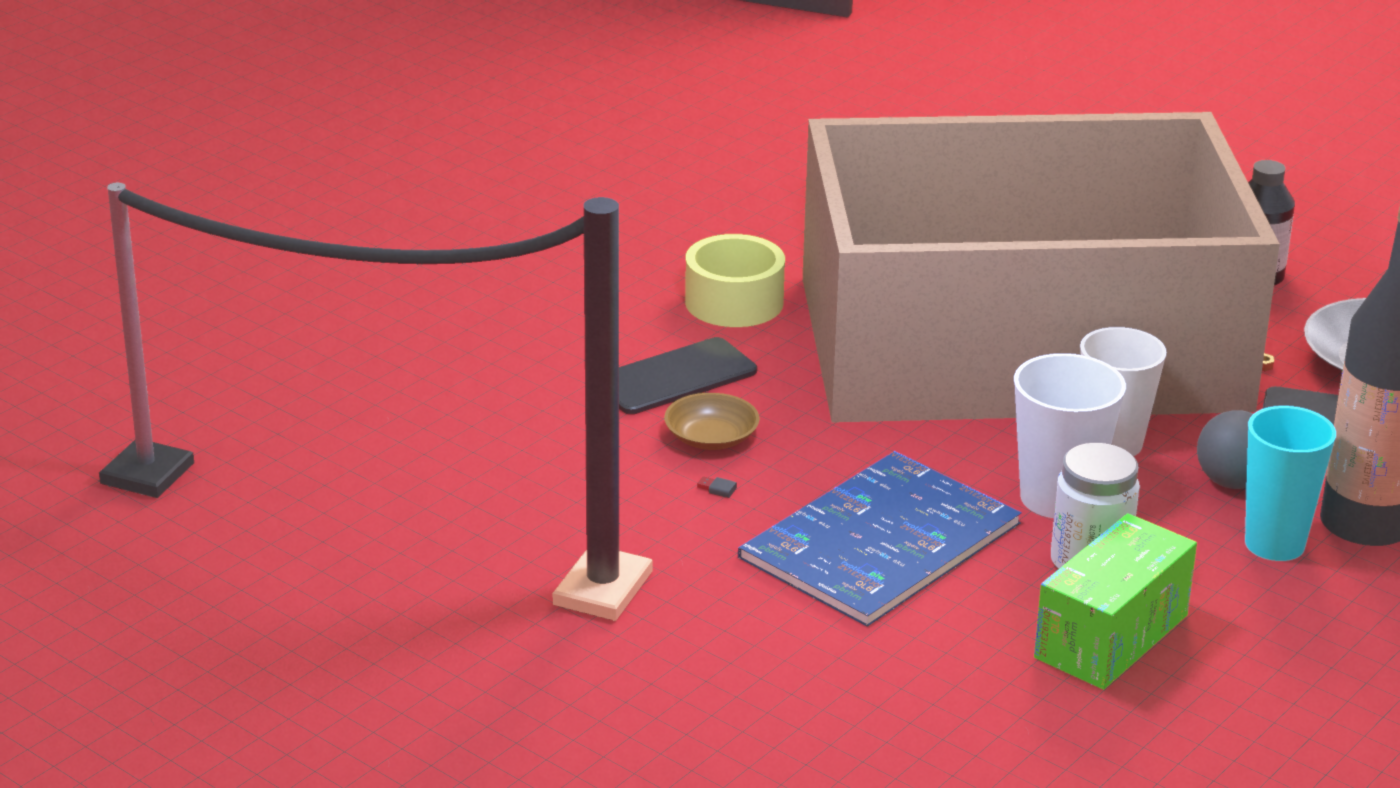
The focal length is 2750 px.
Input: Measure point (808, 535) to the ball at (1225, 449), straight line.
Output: Roughly 1.2 ft in a straight line.
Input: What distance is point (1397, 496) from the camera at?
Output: It's about 7.4 ft away.
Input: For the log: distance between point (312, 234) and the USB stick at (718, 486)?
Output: Just about 2.0 ft.
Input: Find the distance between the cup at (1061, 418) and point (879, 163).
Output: About 1.4 ft.
